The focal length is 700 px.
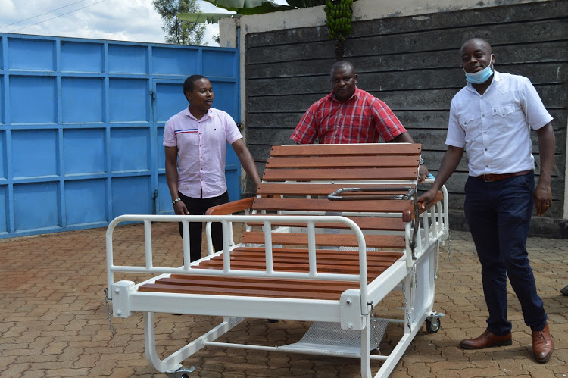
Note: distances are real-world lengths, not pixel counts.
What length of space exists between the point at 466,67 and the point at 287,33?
6.59 metres

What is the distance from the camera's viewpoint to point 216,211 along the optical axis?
4352 mm

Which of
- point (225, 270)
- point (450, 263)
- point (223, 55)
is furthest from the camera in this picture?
point (223, 55)

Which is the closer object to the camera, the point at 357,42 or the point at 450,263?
the point at 450,263

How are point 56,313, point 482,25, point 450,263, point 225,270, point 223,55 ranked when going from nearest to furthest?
point 225,270 → point 56,313 → point 450,263 → point 482,25 → point 223,55

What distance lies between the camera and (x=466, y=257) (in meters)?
7.54

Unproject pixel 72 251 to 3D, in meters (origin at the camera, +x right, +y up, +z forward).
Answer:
(-2.47, -0.73, 8.15)

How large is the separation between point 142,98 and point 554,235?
5.83m

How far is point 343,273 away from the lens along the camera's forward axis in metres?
3.77

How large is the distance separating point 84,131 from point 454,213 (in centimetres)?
511

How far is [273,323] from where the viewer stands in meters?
5.20

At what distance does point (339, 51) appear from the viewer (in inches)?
388

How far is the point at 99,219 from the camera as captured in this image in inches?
384

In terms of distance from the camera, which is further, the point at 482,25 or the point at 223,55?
the point at 223,55

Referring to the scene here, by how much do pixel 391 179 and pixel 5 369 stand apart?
272 centimetres

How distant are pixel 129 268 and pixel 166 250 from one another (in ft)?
15.8

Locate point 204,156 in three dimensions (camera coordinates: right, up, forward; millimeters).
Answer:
(-615, 253, 5418)

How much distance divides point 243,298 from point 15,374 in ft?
5.68

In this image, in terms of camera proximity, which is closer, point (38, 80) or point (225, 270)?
point (225, 270)

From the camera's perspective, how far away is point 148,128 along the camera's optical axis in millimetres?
10086

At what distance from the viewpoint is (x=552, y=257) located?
24.4 feet

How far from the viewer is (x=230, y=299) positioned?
329 centimetres

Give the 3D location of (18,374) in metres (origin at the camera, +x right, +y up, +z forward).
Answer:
(-1.57, -1.10, 4.12)
